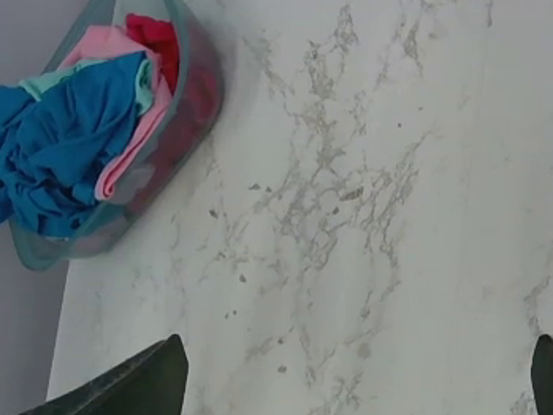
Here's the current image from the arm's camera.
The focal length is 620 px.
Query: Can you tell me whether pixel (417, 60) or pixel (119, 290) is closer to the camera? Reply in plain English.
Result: I'd say pixel (417, 60).
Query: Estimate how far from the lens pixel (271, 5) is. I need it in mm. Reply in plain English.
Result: Looks like 673 mm.
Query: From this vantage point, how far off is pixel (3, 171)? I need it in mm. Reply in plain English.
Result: The camera is 764 mm from pixel (3, 171).
